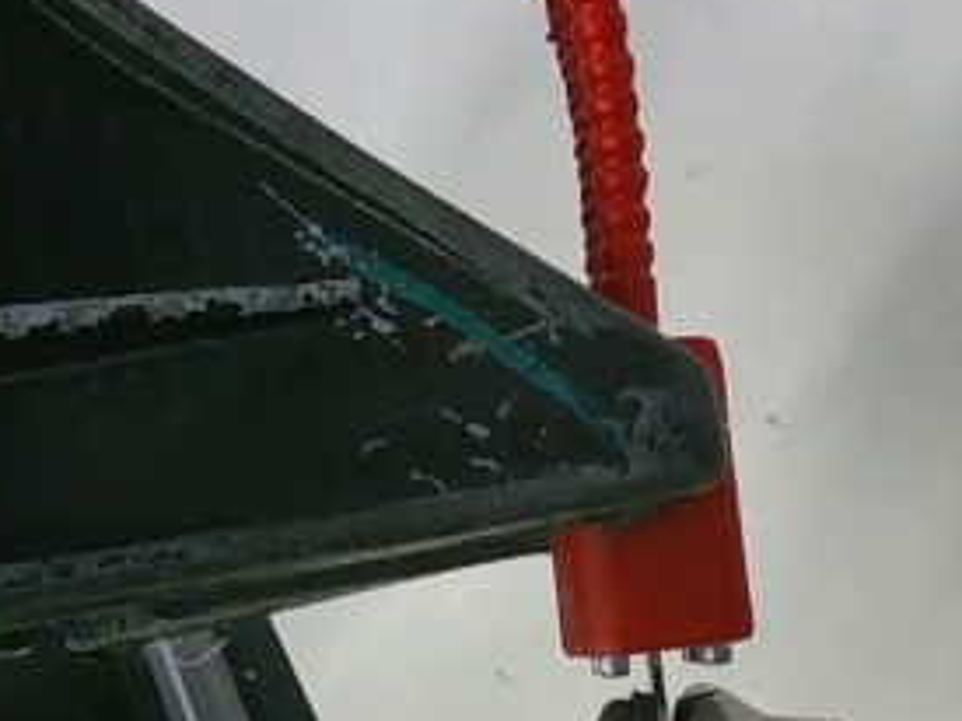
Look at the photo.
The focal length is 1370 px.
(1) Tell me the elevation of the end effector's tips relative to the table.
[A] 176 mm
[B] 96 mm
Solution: [B]
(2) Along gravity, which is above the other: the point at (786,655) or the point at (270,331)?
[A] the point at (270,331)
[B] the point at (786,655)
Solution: [A]
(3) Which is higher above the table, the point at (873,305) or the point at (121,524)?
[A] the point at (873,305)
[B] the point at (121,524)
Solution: [B]
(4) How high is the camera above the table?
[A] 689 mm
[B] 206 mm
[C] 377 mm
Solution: [B]
